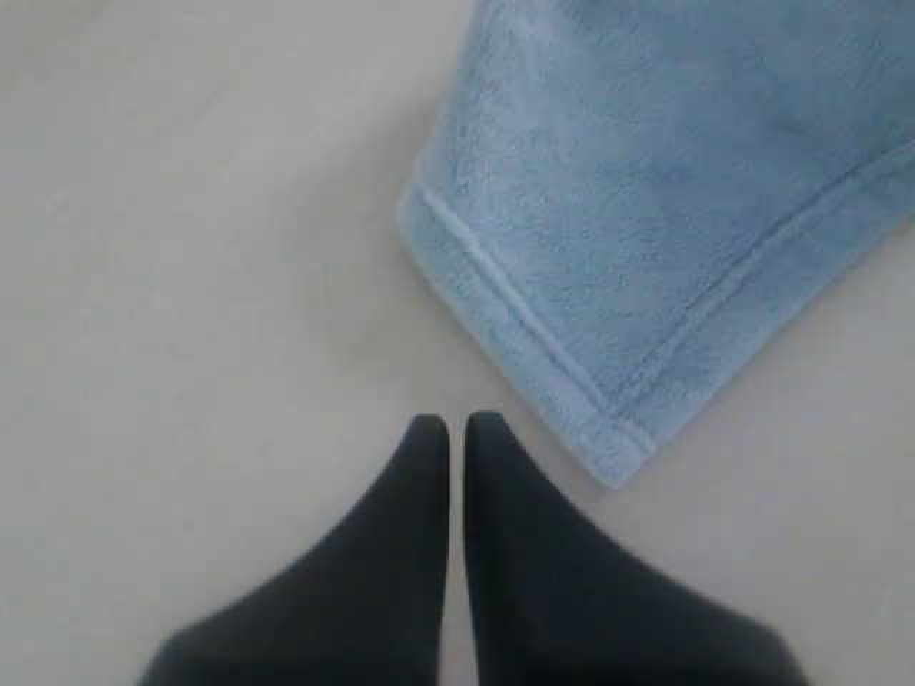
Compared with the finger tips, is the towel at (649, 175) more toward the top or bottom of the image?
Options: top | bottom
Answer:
top
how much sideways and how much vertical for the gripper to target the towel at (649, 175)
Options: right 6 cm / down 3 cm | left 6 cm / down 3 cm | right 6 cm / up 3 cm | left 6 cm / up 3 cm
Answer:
right 6 cm / up 3 cm
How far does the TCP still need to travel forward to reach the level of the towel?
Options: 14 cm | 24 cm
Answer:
14 cm
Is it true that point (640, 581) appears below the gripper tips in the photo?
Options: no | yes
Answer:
yes
